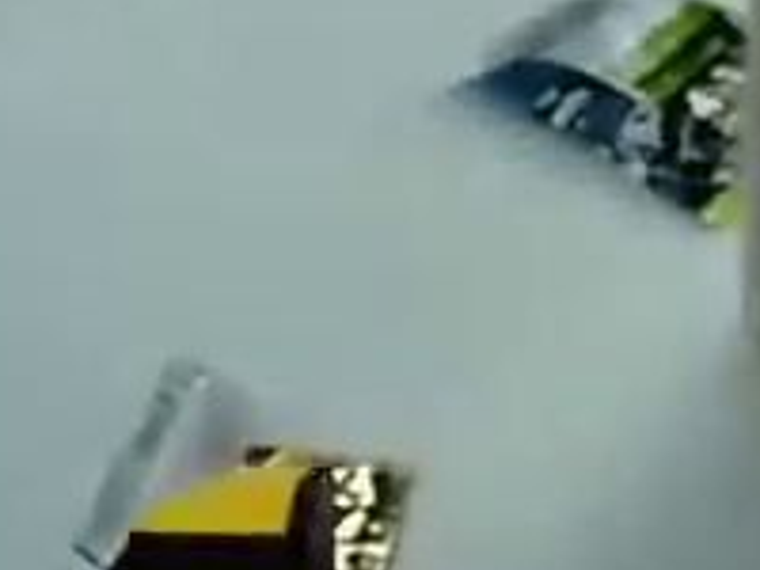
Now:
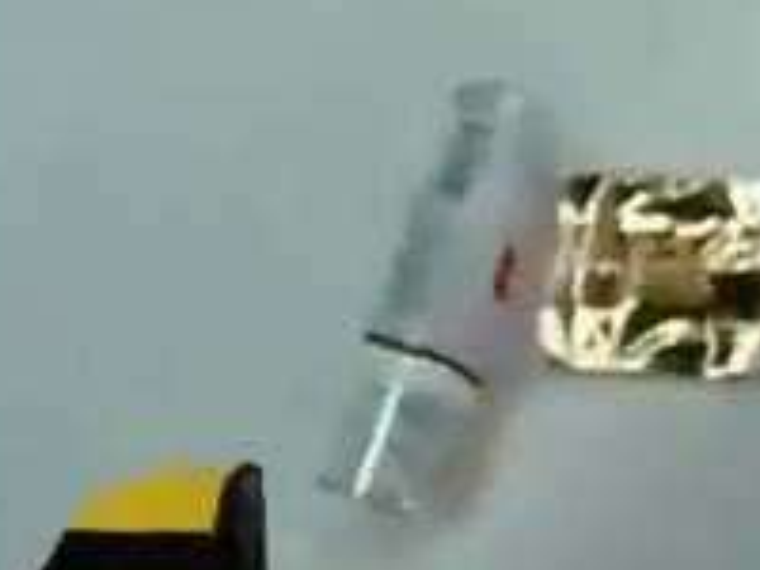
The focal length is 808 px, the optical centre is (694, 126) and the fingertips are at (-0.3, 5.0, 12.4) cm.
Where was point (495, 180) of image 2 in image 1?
[175, 446]
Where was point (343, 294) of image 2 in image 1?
[67, 514]
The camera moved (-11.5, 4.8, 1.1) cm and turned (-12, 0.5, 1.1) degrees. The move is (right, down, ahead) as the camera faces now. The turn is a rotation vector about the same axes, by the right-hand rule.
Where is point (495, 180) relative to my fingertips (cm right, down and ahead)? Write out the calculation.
In image 1: (175, 446)
Lens distortion: too large to triangulate
Depth: about 21.0 cm
Right of the camera = (x - centre x) * depth / focal length = (495 - 694) * 21.0 / 808 = -5.2 cm
Down from the camera = (y - centre y) * depth / focal length = (180 - 126) * 21.0 / 808 = 1.4 cm
Offset = (right, down, depth) - fingertips = (-5.2, 1.4, 21.0) - (-0.3, 5.0, 12.4) = (-4.9, -3.6, 8.6) cm
Between the fingers? no
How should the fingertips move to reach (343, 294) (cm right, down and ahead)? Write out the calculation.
In image 1: (67, 514)
Lens distortion: too large to triangulate
Depth: about 21.8 cm
Right of the camera: about -10.3 cm
Down from the camera: about 4.9 cm
Offset = (right, down, depth) - fingertips = (-10.3, 4.9, 21.8) - (-0.3, 5.0, 12.4) = (-10.0, -0.1, 9.4) cm
Between the fingers? no
